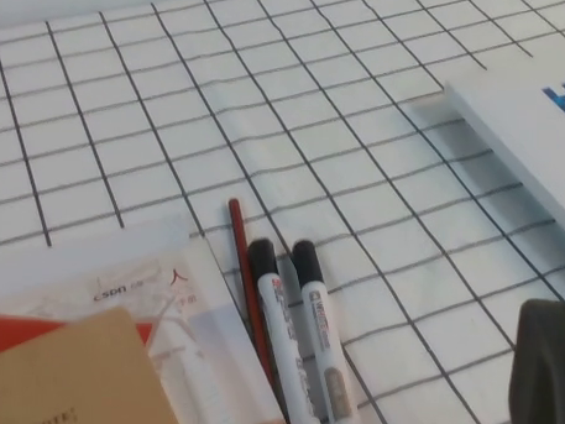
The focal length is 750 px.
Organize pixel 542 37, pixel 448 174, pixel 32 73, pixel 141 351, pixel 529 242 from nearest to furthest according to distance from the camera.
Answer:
pixel 141 351 < pixel 529 242 < pixel 448 174 < pixel 32 73 < pixel 542 37

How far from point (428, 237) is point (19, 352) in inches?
10.45

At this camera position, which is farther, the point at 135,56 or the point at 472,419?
the point at 135,56

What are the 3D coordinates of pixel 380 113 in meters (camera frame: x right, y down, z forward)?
(0.078, -0.080, 0.598)

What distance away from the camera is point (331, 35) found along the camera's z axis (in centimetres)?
67.4

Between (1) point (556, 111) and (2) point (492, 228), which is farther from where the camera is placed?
(1) point (556, 111)

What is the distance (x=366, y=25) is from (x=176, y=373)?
406mm

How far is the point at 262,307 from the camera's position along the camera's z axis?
1.507 feet

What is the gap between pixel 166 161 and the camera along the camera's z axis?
0.556 m

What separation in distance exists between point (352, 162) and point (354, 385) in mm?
189

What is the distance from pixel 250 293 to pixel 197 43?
0.287 meters

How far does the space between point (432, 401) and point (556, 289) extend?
0.119m

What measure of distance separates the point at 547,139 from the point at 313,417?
0.877 ft

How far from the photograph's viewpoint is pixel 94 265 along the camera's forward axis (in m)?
0.478

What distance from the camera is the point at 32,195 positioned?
0.529 meters

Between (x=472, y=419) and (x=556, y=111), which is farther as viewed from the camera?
(x=556, y=111)

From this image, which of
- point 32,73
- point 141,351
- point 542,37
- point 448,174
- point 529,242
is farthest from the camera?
point 542,37

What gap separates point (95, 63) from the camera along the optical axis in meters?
0.639

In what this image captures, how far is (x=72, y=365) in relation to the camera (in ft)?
1.276

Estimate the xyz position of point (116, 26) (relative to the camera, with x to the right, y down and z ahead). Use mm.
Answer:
(-149, -168, 678)

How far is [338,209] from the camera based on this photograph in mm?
523

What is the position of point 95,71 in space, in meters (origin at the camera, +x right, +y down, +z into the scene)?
(-0.157, -0.119, 0.632)

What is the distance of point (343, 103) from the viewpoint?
1.991 ft
